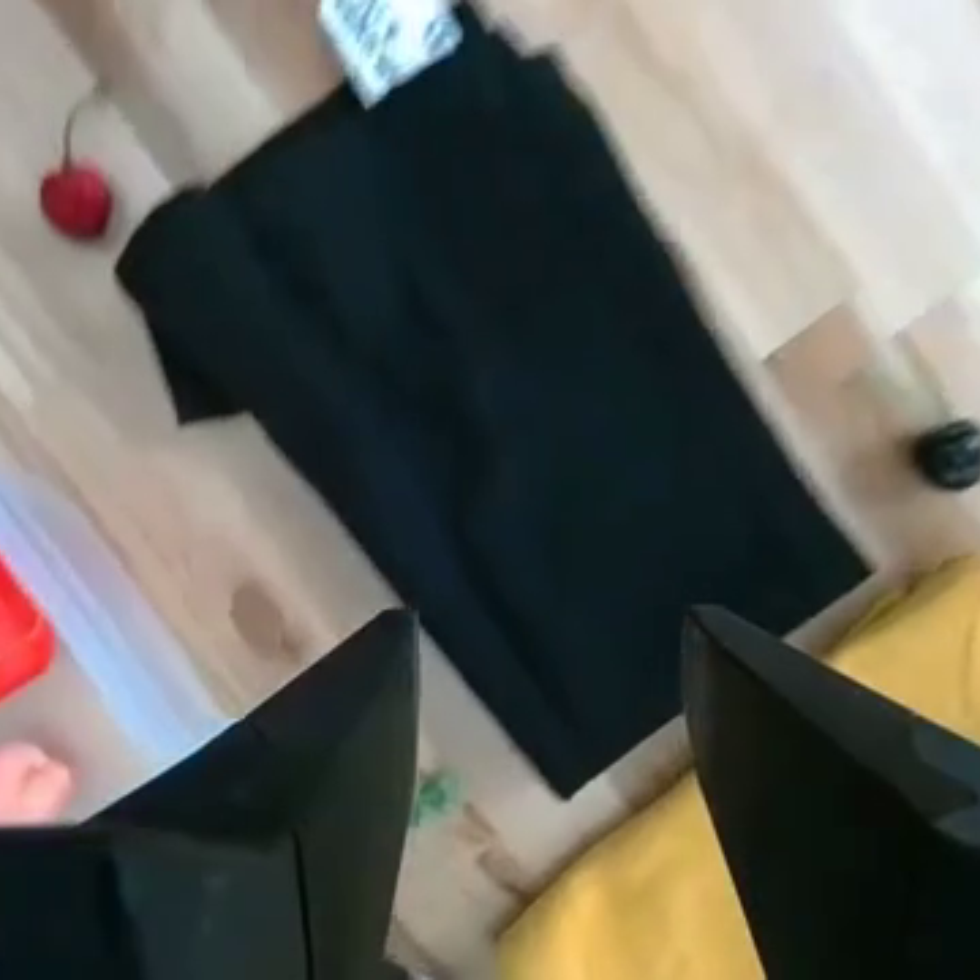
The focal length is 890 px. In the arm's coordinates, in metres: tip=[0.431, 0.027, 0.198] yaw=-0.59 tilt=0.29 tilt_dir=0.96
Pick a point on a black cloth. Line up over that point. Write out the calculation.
Black cloth: at (412, 295)
Where the gripper would land: (507, 511)
Offset right in the image ≈ -0.031 m
Offset up in the image ≈ 0.071 m
Image right, in the arm's axes = (cos(yaw), sin(yaw)) = (cos(-0.59), sin(-0.59)) = (0.831, -0.556)
Image up, in the arm's axes = (-sin(yaw), cos(yaw)) = (0.556, 0.831)
Move = offset right × image right + offset up × image up = -0.031 × (0.831, -0.556) + 0.071 × (0.556, 0.831) = (0.014, 0.076) m
Goal = tip + move = (0.431, 0.027) + (0.014, 0.076) = (0.445, 0.103) m
Distance to move = √(0.014² + 0.076²) = 0.077 m
Lined up already (within 0.02 m)? 0.077 ≥ 0.02, so no
